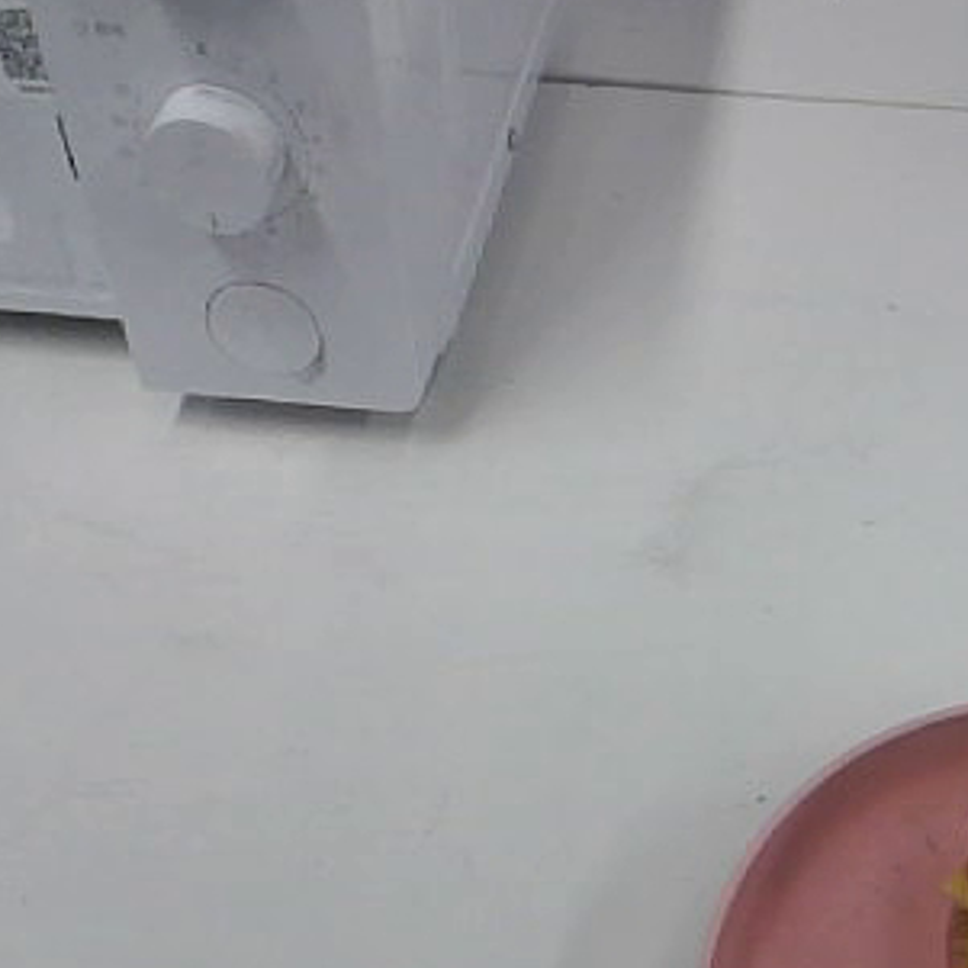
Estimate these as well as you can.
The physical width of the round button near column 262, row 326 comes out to 3.5 cm.
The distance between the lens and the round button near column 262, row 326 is 49.9 cm.
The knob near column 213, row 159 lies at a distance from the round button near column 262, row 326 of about 6.8 cm.
